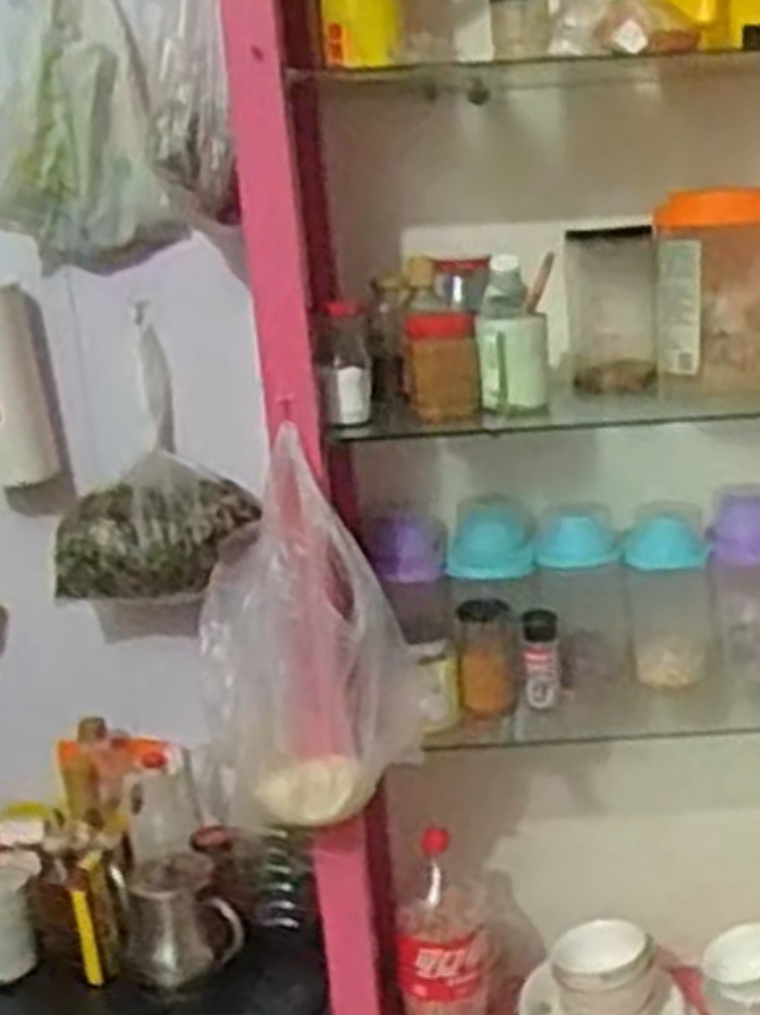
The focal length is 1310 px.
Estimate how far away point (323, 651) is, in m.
1.24
